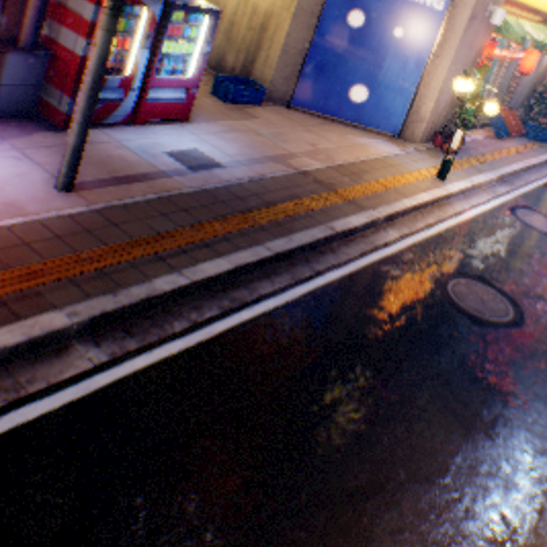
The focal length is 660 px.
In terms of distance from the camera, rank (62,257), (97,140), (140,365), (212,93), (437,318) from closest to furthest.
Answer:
1. (140,365)
2. (62,257)
3. (437,318)
4. (97,140)
5. (212,93)

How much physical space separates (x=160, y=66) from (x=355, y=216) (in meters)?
3.94

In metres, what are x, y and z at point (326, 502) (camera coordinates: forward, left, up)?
(5.85, -0.50, -1.77)

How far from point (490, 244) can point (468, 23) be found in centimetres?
557

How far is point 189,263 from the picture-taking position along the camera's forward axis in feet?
25.9

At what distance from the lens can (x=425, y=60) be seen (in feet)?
45.2

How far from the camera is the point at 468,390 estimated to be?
25.0ft

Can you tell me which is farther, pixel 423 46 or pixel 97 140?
pixel 423 46

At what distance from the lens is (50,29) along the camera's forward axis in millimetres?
9700

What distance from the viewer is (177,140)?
10.9 m

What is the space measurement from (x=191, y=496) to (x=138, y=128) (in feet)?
22.1

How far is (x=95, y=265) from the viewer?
291 inches

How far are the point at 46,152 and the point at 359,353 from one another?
487 cm

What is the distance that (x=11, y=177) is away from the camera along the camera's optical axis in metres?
8.46

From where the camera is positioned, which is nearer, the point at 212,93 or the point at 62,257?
the point at 62,257

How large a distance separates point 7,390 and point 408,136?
11066 millimetres

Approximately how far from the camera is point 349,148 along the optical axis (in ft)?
43.4

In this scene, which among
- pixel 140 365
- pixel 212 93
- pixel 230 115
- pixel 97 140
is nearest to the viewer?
pixel 140 365

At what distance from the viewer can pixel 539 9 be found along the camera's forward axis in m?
17.0

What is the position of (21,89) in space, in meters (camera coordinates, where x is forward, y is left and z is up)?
(9.63, 3.37, 2.61)

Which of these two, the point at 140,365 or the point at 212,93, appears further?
the point at 212,93

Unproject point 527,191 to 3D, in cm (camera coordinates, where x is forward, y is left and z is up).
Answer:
(1526, -620, 193)

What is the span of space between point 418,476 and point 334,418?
93 centimetres
